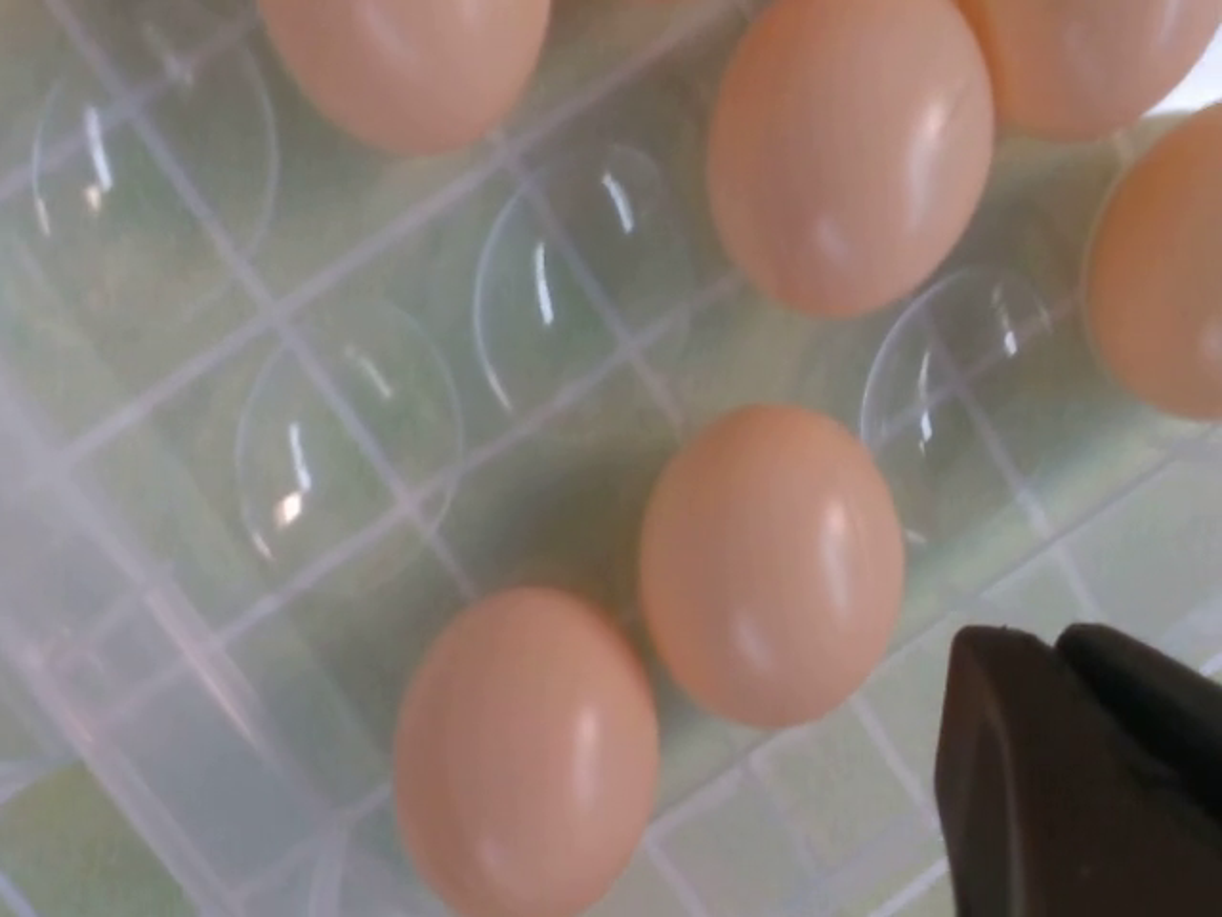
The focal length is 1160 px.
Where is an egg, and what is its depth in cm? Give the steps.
Position in the image: (772, 562)
Endpoints: (771, 405), (771, 728)
Size in pixels = 728 - 405 = 323 px
True size ≈ 5.0 cm
Depth = focal length * true size / size in pixels = 1160 * 5.0 / 323 = 18.0 cm
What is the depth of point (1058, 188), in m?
0.212
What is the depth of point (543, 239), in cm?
19.9
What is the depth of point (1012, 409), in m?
0.216
